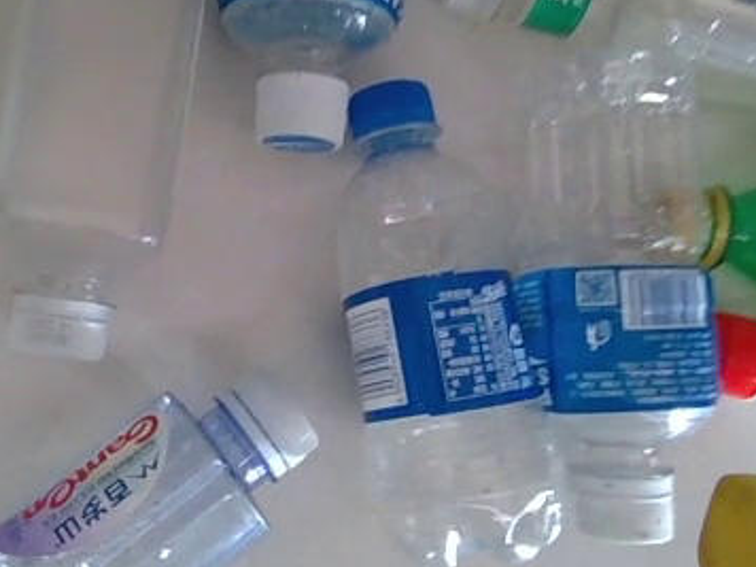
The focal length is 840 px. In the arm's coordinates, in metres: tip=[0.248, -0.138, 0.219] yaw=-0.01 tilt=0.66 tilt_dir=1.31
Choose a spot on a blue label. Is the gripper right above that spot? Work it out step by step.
Blue label: at (436, 340)
Going straight down, the gripper lands at: (186, 428)
Gap right in the image ≈ 0.074 m
Gap up in the image ≈ 0.025 m
Image right, in the arm's axes = (cos(yaw), sin(yaw)) = (cos(-0.01), sin(-0.01)) = (1.000, -0.010)
Image up, in the arm's axes = (-sin(yaw), cos(yaw)) = (0.010, 1.000)
Move = gap right × image right + gap up × image up = 0.074 × (1.000, -0.010) + 0.025 × (0.010, 1.000) = (0.074, 0.024) m
New position = tip + move = (0.248, -0.138) + (0.074, 0.024) = (0.322, -0.114) m
Distance to move = √(0.074² + 0.024²) = 0.078 m
Lined up (within 0.02 m)? 0.078 ≥ 0.02, so no
